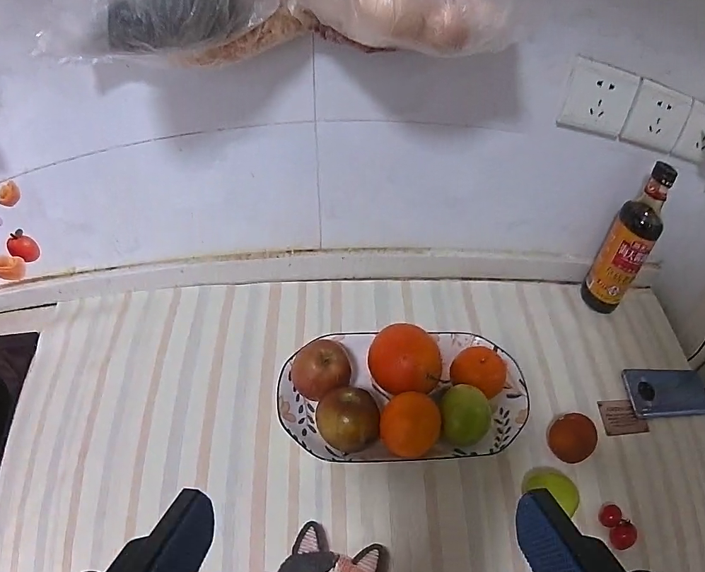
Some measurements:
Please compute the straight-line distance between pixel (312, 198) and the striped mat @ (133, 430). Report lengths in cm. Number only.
34.4
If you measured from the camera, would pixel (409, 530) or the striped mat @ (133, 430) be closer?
pixel (409, 530)
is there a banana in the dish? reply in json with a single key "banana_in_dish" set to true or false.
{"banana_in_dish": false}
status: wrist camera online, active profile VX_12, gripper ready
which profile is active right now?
VX_12
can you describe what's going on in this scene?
a dish of mixed fruit sits on a table with a striped cover, with a few more pieces of fruit lying off to the right. a dark sauce bottle stands by the wall near some white power sockets, and plastic bags hang at the top. two dark gripper fingers poke in from the bottom edge.
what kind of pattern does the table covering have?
it has soft pastel stripes on a pale background.
